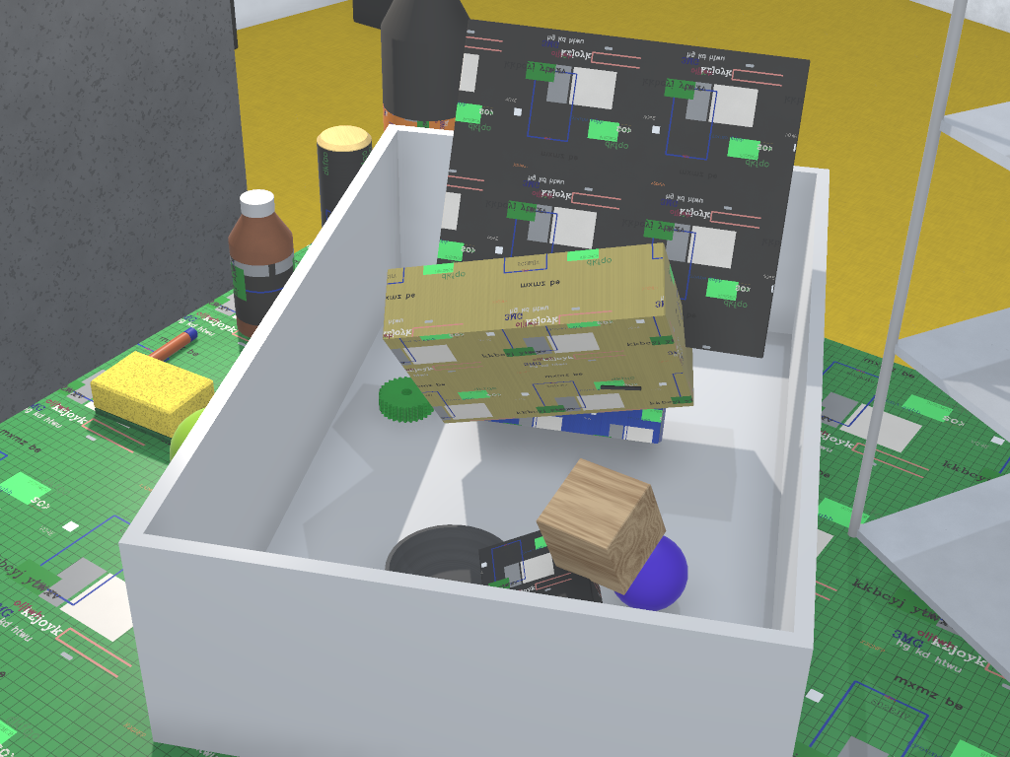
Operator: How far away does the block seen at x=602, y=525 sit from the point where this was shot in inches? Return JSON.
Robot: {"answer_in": 36.1}
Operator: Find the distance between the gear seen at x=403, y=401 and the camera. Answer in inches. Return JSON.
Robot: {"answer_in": 48.2}
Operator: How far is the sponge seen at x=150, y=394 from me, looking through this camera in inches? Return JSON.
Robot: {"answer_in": 47.2}
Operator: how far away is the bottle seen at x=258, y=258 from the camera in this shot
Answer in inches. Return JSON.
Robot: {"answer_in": 50.6}
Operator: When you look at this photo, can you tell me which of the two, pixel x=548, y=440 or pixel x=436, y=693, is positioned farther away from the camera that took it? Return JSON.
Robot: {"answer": "pixel x=548, y=440"}
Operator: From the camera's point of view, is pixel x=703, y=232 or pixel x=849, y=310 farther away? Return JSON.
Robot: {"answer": "pixel x=849, y=310"}
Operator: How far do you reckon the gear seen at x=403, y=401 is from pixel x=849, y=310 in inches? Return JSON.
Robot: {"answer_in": 75.4}
